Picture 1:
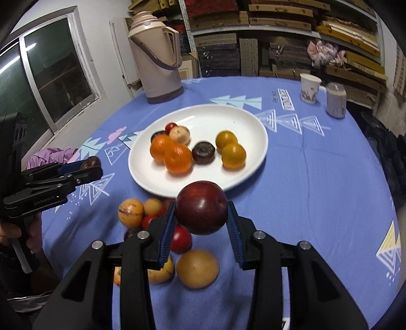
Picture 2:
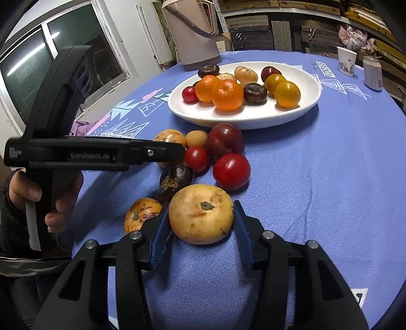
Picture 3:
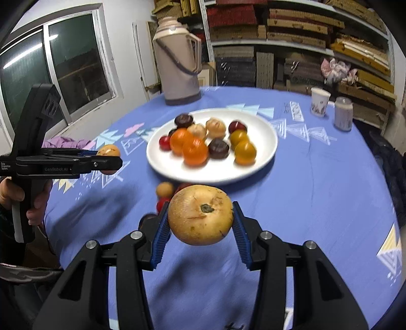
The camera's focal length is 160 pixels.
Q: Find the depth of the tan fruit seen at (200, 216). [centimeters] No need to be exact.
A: 10 cm
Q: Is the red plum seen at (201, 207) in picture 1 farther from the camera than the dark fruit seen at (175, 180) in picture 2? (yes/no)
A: no
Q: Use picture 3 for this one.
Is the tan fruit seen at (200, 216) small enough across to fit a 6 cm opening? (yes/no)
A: yes
